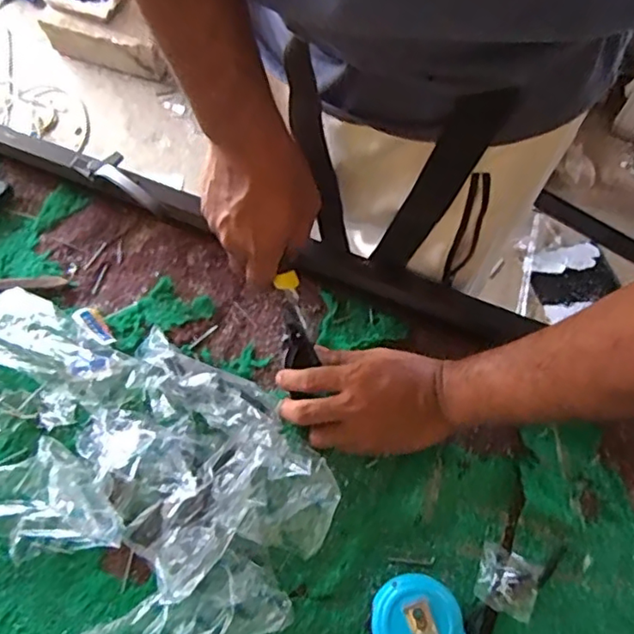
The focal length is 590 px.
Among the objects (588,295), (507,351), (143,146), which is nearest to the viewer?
(507,351)

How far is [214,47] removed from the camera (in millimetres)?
378

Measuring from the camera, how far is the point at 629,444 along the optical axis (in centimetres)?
52.4

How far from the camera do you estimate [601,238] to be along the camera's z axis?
1.387 meters

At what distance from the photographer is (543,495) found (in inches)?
19.42

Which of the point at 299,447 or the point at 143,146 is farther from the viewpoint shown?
the point at 143,146

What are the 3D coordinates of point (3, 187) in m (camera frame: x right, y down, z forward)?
(-0.330, -0.136, 0.628)

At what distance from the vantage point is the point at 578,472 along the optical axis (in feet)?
1.658

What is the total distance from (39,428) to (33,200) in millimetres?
258

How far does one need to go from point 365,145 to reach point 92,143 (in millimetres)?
1273

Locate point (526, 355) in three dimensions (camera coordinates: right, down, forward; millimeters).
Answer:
(144, 26, 404)

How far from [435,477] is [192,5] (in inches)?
15.44

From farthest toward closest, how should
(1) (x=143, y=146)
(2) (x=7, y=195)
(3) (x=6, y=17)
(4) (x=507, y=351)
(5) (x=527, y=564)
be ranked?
1. (3) (x=6, y=17)
2. (1) (x=143, y=146)
3. (2) (x=7, y=195)
4. (5) (x=527, y=564)
5. (4) (x=507, y=351)

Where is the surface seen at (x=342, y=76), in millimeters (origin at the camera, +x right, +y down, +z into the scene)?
(18, -171, 423)

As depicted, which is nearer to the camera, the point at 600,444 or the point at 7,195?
the point at 600,444

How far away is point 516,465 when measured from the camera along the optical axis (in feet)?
1.652

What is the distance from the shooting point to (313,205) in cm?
46.8

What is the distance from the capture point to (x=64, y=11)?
63.31 inches

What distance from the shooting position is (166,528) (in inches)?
18.08

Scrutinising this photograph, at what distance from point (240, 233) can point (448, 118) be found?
172 mm

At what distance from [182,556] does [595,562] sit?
1.087 feet

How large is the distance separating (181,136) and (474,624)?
1.384m
